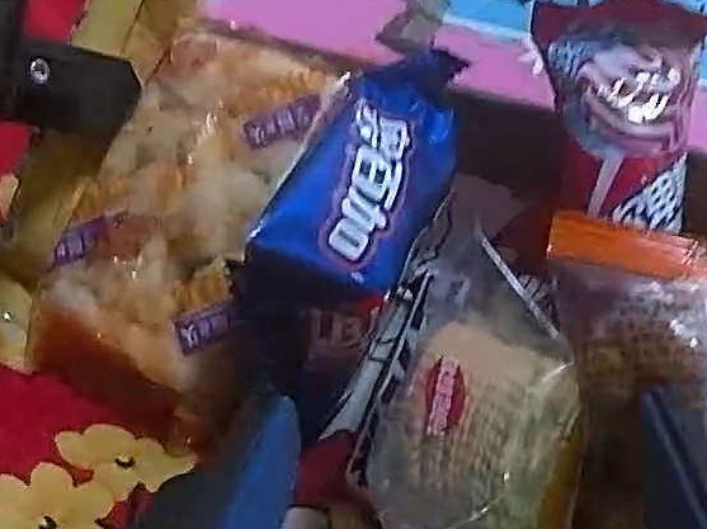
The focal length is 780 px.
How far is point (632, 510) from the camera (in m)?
0.12
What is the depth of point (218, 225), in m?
0.15
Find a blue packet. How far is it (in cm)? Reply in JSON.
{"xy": [334, 234], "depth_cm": 13.0}
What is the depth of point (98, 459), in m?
0.14
